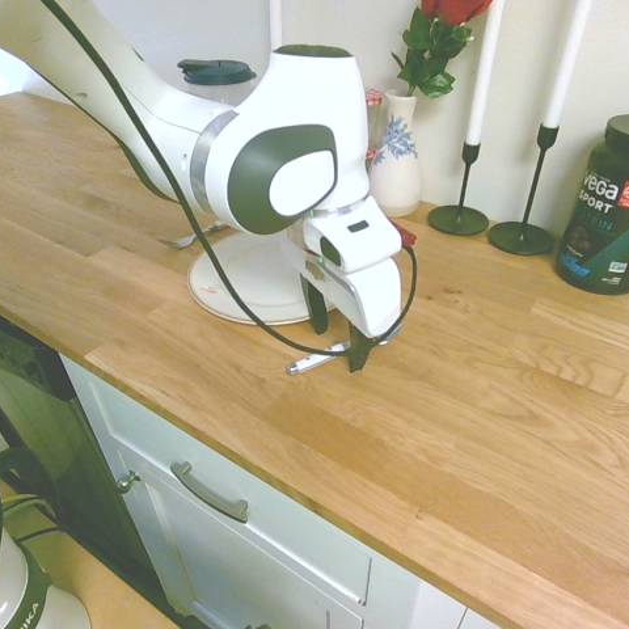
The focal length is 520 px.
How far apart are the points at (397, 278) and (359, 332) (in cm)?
9.1
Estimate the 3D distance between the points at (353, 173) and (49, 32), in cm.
26.8
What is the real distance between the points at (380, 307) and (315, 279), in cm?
11.4
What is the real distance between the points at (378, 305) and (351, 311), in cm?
4.2
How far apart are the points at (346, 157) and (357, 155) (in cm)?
1.3
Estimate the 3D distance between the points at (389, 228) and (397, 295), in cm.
6.5
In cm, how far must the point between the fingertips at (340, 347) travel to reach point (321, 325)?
4.2
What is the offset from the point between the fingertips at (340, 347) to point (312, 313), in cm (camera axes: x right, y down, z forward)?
-3.5, -4.3, 0.8
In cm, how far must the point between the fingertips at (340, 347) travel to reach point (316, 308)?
5.8
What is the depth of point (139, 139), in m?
0.43
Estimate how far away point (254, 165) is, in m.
0.38
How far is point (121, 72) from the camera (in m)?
0.39
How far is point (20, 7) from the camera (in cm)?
23.7
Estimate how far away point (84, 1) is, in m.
0.26
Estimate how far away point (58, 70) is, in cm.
34.5
